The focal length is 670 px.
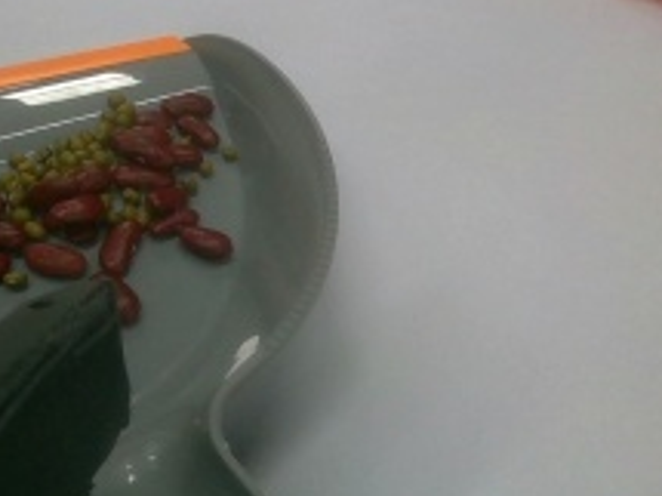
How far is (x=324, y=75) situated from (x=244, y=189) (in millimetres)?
69

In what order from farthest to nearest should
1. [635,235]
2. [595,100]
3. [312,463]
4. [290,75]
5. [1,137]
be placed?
[595,100]
[290,75]
[635,235]
[1,137]
[312,463]

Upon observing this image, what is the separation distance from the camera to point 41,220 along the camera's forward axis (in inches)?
7.09

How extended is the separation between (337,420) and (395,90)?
0.139 meters

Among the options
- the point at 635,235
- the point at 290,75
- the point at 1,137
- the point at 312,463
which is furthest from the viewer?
the point at 290,75

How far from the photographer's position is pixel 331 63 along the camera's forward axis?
25.8cm

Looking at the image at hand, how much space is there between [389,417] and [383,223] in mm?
65

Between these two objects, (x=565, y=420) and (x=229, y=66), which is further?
(x=229, y=66)

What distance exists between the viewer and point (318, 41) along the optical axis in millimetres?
265

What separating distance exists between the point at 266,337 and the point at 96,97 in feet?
0.348

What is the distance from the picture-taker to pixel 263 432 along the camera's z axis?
0.157 m

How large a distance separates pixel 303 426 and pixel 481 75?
17.3 centimetres

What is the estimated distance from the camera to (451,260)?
20.3cm

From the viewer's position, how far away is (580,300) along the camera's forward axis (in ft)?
0.661

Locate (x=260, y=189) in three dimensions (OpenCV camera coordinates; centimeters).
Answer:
(-2.1, -1.8, 20.6)

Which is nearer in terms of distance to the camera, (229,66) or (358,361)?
(358,361)

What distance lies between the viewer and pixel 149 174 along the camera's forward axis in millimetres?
197

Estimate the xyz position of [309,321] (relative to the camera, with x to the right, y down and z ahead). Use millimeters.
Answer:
(-6, 20, 179)

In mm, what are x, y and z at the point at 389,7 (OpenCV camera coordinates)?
(26, -104, 292)

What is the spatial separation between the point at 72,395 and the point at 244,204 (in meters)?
0.131

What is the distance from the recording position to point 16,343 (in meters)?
0.073

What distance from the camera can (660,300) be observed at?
207mm

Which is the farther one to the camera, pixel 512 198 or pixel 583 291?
pixel 512 198
